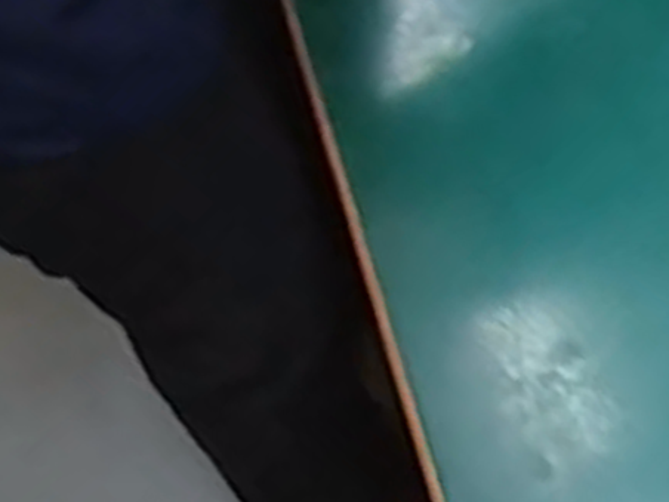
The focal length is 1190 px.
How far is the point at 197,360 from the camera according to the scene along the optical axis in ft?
3.122

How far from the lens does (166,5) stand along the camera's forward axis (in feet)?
2.246

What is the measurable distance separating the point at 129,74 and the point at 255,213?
169 mm

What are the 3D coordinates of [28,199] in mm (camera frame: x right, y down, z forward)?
(-182, -32, 743)

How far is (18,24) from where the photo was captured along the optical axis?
62.9cm

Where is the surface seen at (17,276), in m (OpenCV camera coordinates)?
(-0.348, 0.025, 1.380)

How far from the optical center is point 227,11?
2.362ft

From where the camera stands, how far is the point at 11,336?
140.2 centimetres

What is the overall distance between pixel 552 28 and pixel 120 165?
277mm

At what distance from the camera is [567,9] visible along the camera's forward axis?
63.7 cm

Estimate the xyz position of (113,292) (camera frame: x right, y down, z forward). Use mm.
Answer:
(-151, 27, 851)

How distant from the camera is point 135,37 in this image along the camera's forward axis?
0.680 meters

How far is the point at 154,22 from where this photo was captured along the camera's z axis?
2.249ft

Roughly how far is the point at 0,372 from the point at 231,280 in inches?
24.66

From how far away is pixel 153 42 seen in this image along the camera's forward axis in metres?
0.693
